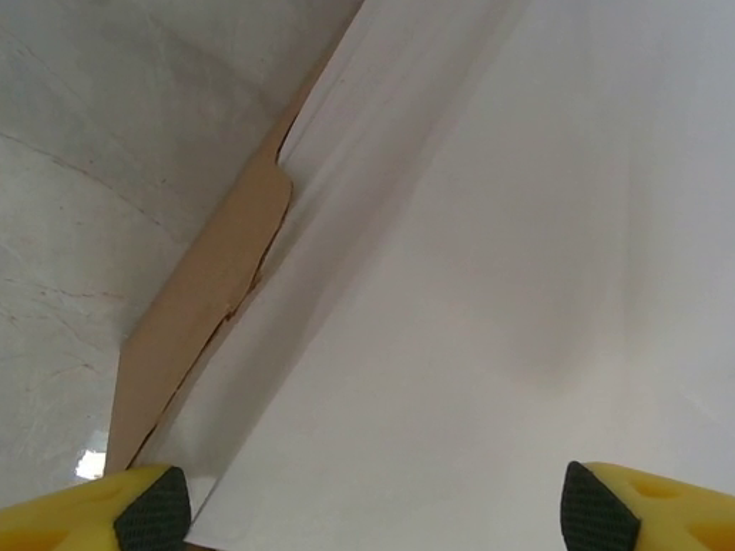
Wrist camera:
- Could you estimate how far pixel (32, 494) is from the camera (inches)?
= 5.7
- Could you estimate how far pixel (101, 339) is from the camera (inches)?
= 5.4
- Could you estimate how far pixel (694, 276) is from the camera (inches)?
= 7.8
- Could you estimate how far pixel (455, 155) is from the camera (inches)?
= 5.6
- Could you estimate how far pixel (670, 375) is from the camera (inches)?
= 8.2
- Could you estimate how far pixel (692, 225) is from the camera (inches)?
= 7.5
